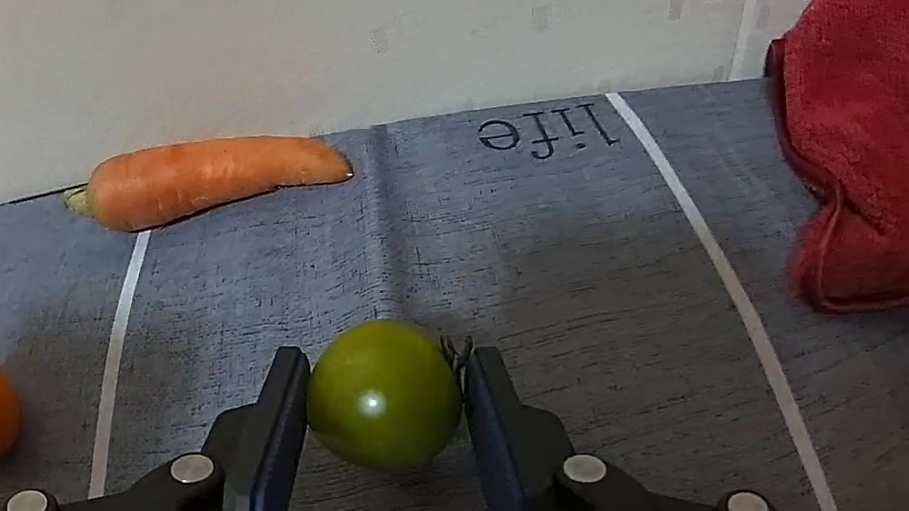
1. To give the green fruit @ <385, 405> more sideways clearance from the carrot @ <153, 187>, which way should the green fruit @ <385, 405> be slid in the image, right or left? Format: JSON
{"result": "right"}
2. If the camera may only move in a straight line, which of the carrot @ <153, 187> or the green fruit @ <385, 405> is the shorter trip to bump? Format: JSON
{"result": "the green fruit"}
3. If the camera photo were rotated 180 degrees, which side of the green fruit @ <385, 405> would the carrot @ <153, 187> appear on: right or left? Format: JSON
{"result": "right"}
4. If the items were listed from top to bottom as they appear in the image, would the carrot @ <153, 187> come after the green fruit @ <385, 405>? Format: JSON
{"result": "no"}
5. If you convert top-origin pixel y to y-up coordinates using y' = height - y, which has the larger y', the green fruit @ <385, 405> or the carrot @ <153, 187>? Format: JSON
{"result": "the carrot"}
